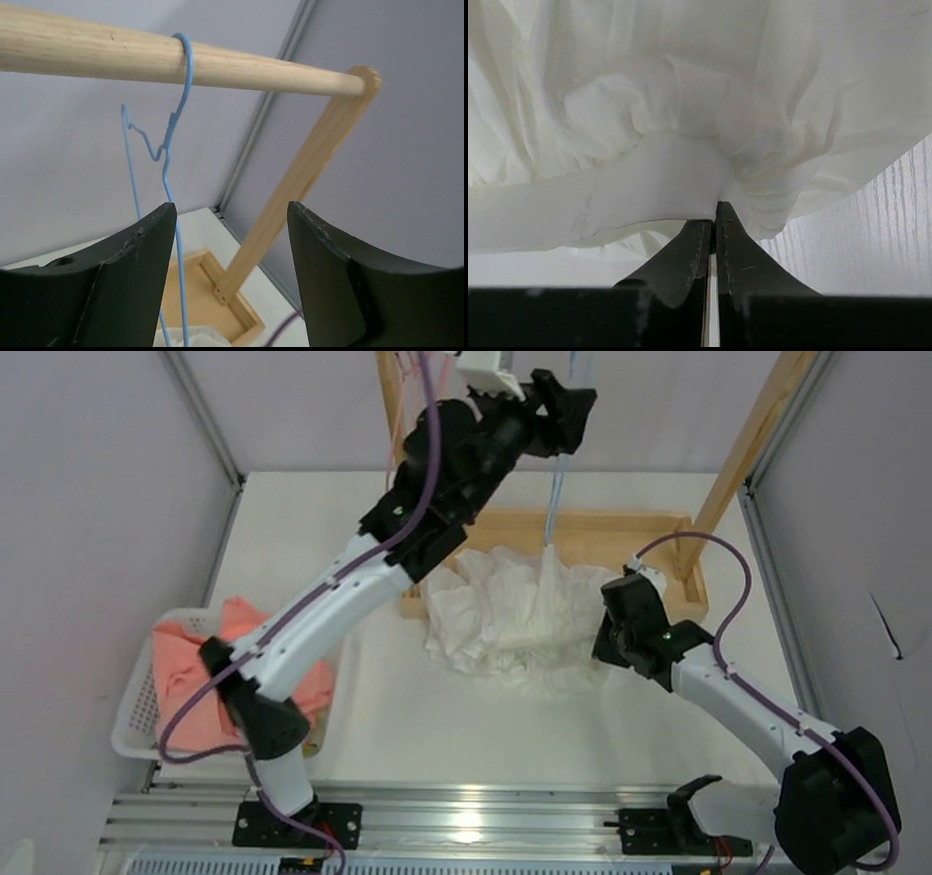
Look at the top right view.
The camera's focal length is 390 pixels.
Kindly provide the distance between the skirt at [692, 75] and point [736, 268]. No need to be exact. 11 centimeters.
Is the skirt at [692, 75] or is point [475, 180] the farther one from the camera? Point [475, 180].
Are the camera and point [880, 101] less than 30 centimeters apart? Return a boolean. True
Do you think point [684, 73] or point [906, 193] is closer to the camera? Point [684, 73].
Which is at a greater distance from the camera, point [736, 268] or point [734, 154]? Point [734, 154].
dist point [475, 180] to point [684, 73]? No need to be exact. 12 centimeters.
